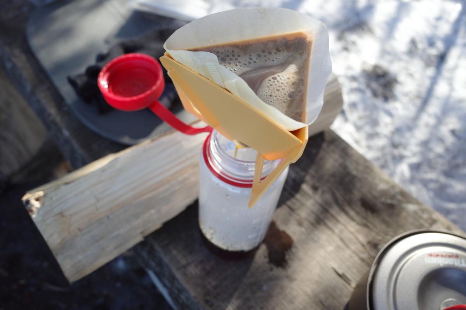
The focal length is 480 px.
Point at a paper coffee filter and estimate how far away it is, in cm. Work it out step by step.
Location: (250, 31)
Edge pixels: (174, 32), (330, 73)
Span in the image = √((330 − 174)² + (73 − 32)²) = 161 px
Physical span ≈ 14.8 cm
Distance from the camera = focal length × physical span / span in the image = 480 × 14.8 / 161 = 44.1 cm
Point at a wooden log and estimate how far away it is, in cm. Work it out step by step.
Location: (125, 196)
Edge pixels: (44, 236), (339, 92)
Span in the image = √((339 − 44)² + (236 − 92)²) = 328 px
Physical span ≈ 41.9 cm
Distance from the camera = focal length × physical span / span in the image = 480 × 41.9 / 328 = 61.3 cm
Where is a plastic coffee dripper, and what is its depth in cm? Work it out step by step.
Location: (237, 122)
Edge pixels: (160, 58), (289, 164)
Span in the image = √((289 − 160)² + (164 − 58)²) = 167 px
Physical span ≈ 14.4 cm
Distance from the camera = focal length × physical span / span in the image = 480 × 14.4 / 167 = 41.4 cm
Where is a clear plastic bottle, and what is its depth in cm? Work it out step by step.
Location: (233, 195)
Edge pixels: (216, 130), (242, 250)
Span in the image = √((242 − 216)² + (250 − 130)²) = 123 px
Physical span ≈ 13.7 cm
Distance from the camera = focal length × physical span / span in the image = 480 × 13.7 / 123 = 53.5 cm
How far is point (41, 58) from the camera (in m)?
0.846
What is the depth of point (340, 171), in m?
0.713
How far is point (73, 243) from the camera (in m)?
0.587
